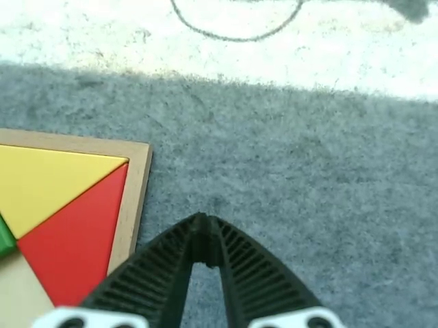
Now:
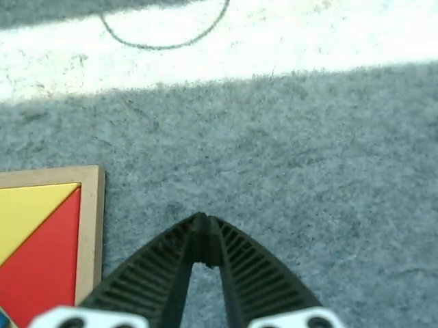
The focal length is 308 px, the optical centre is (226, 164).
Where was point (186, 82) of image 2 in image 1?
[247, 77]
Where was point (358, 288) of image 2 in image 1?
[389, 314]
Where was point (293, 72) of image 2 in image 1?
[355, 88]
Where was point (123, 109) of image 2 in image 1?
[180, 93]
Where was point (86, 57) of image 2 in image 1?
[150, 34]
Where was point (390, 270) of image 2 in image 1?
[423, 302]
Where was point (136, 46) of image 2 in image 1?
[201, 32]
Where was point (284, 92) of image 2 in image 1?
[343, 106]
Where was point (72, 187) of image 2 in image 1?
[119, 161]
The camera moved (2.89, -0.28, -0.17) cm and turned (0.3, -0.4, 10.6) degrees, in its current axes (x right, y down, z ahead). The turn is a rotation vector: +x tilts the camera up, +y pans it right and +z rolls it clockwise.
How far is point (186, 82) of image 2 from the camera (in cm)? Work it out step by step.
Match in image 1: (247, 77)
Lens distortion: small
With the camera's turn undone = (247, 77) rotated by (-0.3, 0.4, -10.6) degrees = (233, 76)
Parallax in x = 233 − 186 = 47 px
Pixels from centre = 233 − 226 = 7 px
Depth = (focal length × move right − pixels from centre × move ahead) / parallax = (308 × 2.89 − 7 × (-0.17)) / 47 = (890.12 − (-1.19)) / 47 = 891.31 / 47 = 19.0 cm
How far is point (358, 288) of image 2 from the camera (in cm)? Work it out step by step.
Match in image 1: (389, 314)
Lens distortion: small
With the camera's turn undone = (389, 314) rotated by (-0.3, 0.4, -10.6) degrees = (417, 284)
Parallax in x = 417 − 358 = 59 px
Pixels from centre = 417 − 226 = 191 px
Depth = (focal length × move right − pixels from centre × move ahead) / parallax = (308 × 2.89 − 191 × (-0.17)) / 59 = (890.12 − (-32.47)) / 59 = 922.59 / 59 = 15.6 cm
